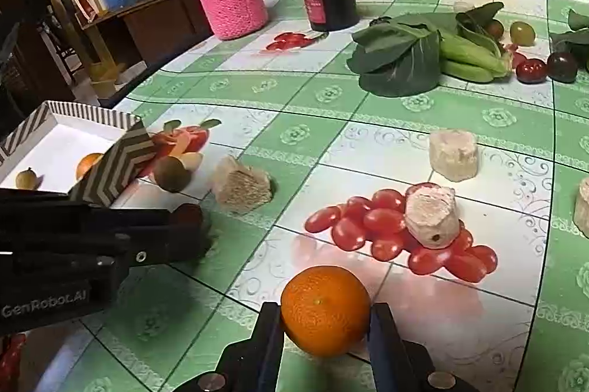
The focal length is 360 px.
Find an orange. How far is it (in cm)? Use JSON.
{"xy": [326, 311], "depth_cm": 10.6}
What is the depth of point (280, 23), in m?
0.417
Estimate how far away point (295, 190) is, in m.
0.205
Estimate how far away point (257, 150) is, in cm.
23.9
